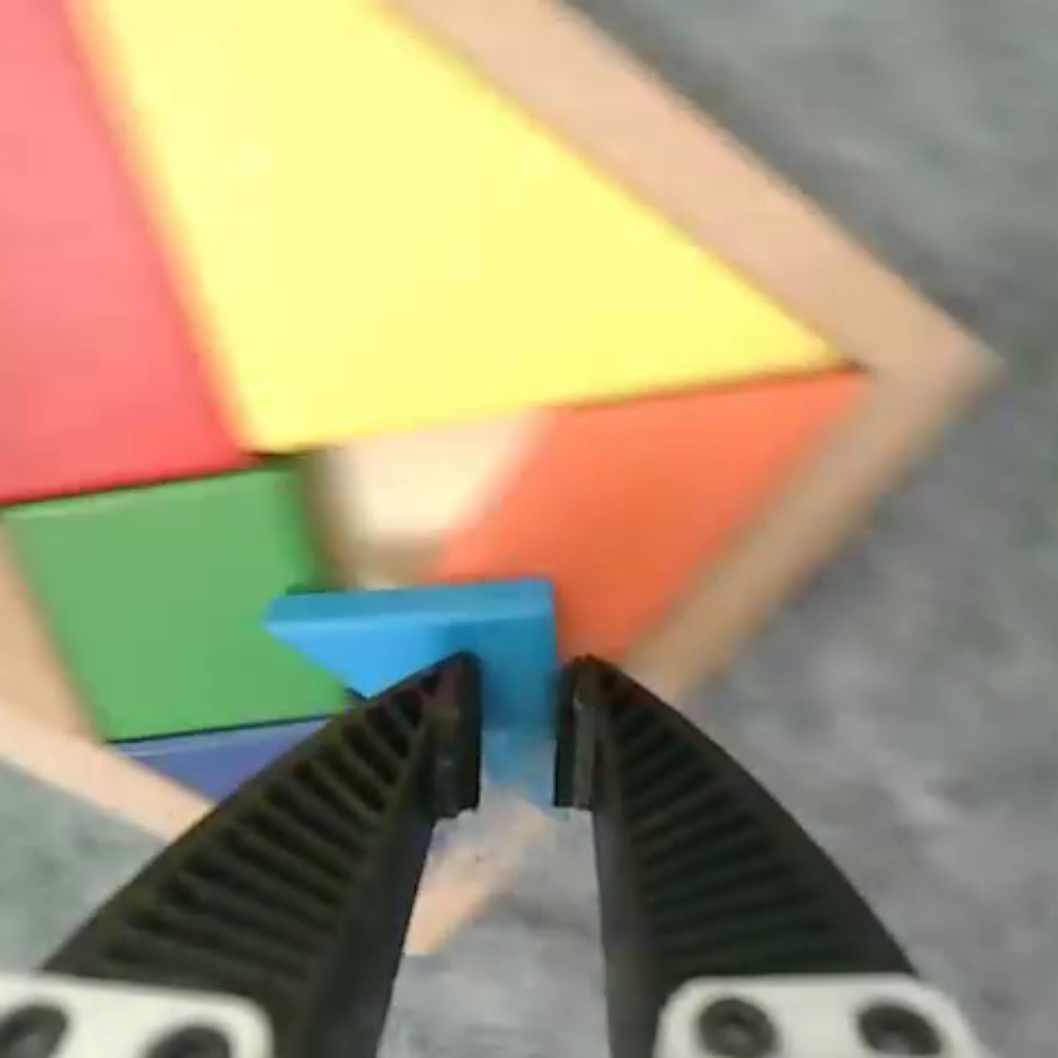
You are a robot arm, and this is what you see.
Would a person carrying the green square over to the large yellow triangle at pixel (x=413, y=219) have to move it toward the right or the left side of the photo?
Right.

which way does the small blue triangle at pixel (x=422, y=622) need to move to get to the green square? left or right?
Left.

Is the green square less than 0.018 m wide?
No.

